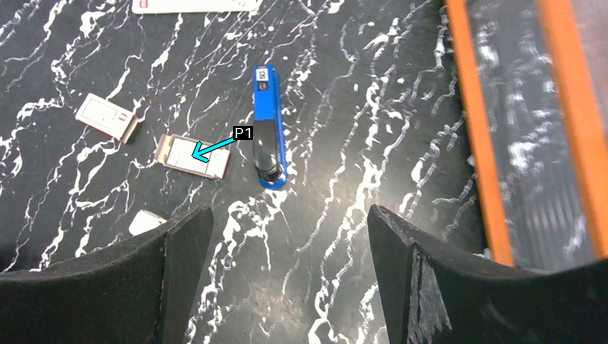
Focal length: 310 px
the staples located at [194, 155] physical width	4.3 centimeters
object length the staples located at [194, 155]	9.2 centimeters
